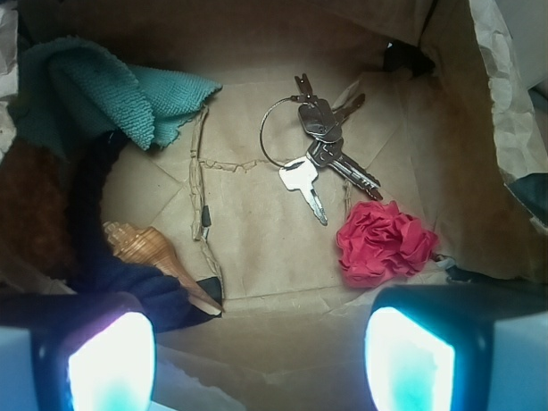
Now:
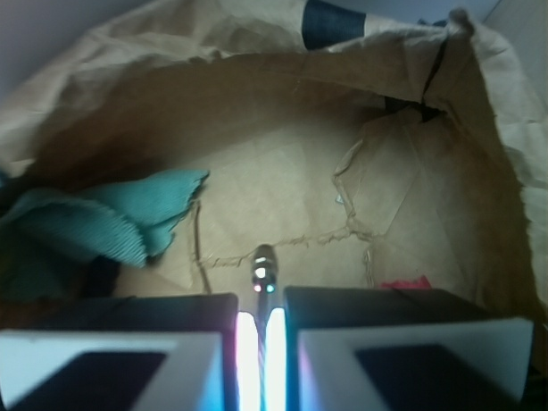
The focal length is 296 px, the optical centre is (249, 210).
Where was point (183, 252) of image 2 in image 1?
[185, 149]
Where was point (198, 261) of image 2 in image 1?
[198, 159]
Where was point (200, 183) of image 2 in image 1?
[213, 92]
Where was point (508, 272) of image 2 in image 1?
[465, 209]
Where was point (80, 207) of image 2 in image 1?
[111, 65]
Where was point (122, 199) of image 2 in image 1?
[144, 80]
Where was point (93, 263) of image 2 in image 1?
[97, 139]
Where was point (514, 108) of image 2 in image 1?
[486, 21]
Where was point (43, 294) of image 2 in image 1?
[47, 144]
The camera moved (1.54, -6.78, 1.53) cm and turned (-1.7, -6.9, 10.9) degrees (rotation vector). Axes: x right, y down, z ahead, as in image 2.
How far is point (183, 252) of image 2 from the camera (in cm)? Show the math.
Match in image 1: (185, 149)
Lens distortion: small
Without the rotation = (185, 149) rotated by (1.7, 6.9, -10.9) degrees = (210, 151)
Parallax in y = 151 - 252 = -101 px
Pixels from centre = 151 - 210 = -59 px
Depth = (focal length * move down - pixels from centre * move ahead) / parallax = (296 * (-6.78) - (-59) * 1.53) / (-101) = (-2006.88 - (-90.27)) / (-101) = -1916.61 / (-101) = 19.0 cm
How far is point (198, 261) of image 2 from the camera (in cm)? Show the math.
Match in image 1: (198, 159)
Lens distortion: small
Without the rotation = (198, 159) rotated by (1.7, 6.9, -10.9) degrees = (224, 158)
Parallax in y = 158 - 261 = -103 px
Pixels from centre = 158 - 210 = -52 px
Depth = (focal length * move down - pixels from centre * move ahead) / parallax = (296 * (-6.78) - (-52) * 1.53) / (-103) = (-2006.88 - (-79.56)) / (-103) = -1927.32 / (-103) = 18.7 cm
